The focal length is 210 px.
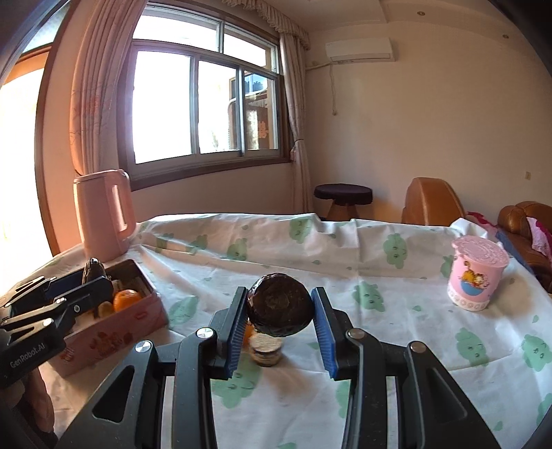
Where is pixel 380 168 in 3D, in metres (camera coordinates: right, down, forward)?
(1.127, -0.762, 2.053)

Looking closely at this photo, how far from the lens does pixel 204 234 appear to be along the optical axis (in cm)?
43.3

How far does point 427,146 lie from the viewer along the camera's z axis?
1661mm

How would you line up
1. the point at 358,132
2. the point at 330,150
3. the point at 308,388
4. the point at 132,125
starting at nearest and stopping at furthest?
the point at 308,388 → the point at 132,125 → the point at 358,132 → the point at 330,150

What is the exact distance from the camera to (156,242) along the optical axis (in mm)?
437

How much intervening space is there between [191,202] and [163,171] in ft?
1.026

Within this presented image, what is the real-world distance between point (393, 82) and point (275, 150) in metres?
1.598

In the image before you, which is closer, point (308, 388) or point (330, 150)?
point (308, 388)

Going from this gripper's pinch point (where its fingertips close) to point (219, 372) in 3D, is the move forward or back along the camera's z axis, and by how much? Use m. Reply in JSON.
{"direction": "back", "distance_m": 0.065}

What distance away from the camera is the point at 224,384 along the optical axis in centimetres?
16.0

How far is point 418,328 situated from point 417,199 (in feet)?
4.080

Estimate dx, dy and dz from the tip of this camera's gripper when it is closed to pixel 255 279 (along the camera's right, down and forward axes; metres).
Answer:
(-0.038, 0.029, 0.201)

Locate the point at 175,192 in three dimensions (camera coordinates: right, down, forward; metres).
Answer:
(-0.689, -0.304, 1.278)

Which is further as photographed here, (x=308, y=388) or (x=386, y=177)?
(x=386, y=177)

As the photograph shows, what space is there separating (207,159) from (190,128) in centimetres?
28.8

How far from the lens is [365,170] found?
7.094 ft

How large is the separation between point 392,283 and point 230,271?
0.873 ft

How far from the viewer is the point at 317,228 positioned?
378mm

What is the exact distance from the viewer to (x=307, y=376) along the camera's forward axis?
0.549 feet

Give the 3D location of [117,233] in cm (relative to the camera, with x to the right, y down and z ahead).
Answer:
(-39.5, -1.2, 41.2)

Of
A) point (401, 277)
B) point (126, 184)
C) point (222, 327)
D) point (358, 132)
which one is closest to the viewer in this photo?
point (222, 327)

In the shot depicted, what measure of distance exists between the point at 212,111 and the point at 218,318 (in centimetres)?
182.7

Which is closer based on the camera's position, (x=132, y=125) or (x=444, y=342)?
(x=444, y=342)

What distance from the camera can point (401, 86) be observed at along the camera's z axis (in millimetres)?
1555

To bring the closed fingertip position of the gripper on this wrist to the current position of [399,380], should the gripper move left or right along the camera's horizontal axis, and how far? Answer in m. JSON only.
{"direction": "right", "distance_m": 0.045}

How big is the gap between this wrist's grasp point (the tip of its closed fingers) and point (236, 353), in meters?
0.056

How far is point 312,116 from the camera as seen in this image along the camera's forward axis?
2.277 meters
